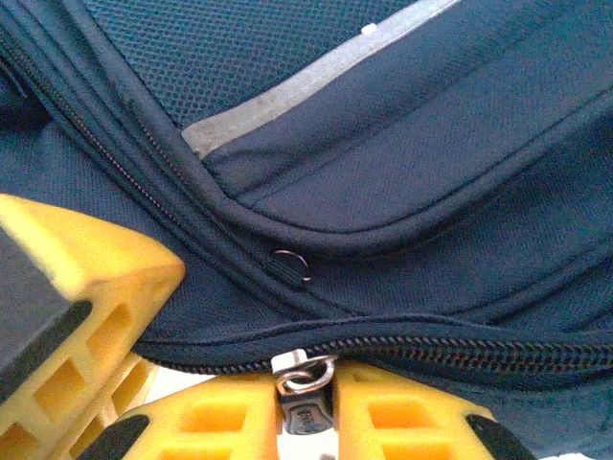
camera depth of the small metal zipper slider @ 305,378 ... 8 centimetres
